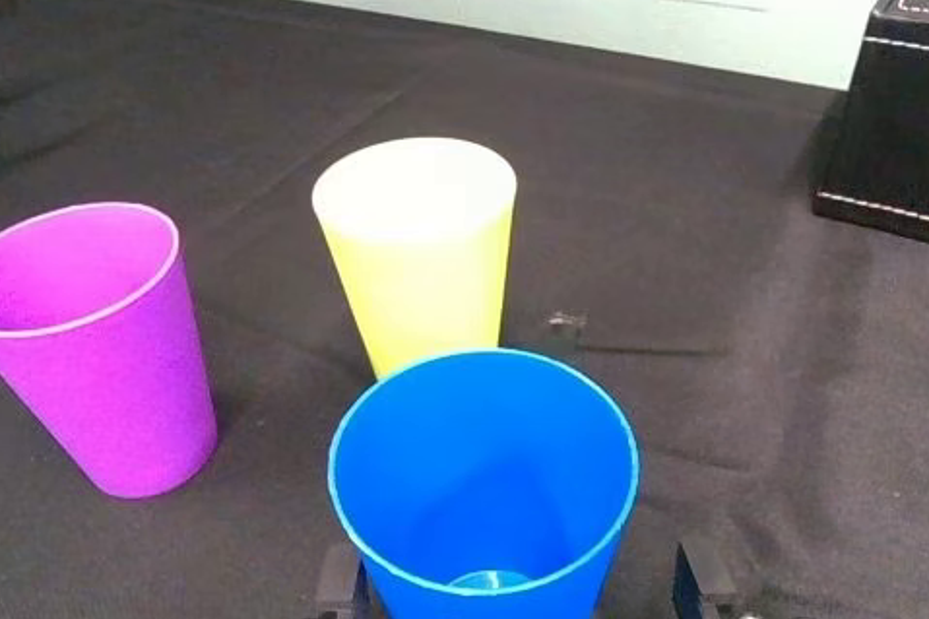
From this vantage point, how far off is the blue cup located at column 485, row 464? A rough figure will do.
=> 19 cm
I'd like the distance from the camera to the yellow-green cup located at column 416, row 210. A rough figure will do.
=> 26 cm
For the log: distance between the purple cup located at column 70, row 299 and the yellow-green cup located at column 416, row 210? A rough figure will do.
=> 12 cm
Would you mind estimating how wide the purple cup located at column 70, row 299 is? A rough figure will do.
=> 6 cm
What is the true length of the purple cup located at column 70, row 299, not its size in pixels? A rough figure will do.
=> 9 cm
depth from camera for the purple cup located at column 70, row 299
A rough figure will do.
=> 25 cm
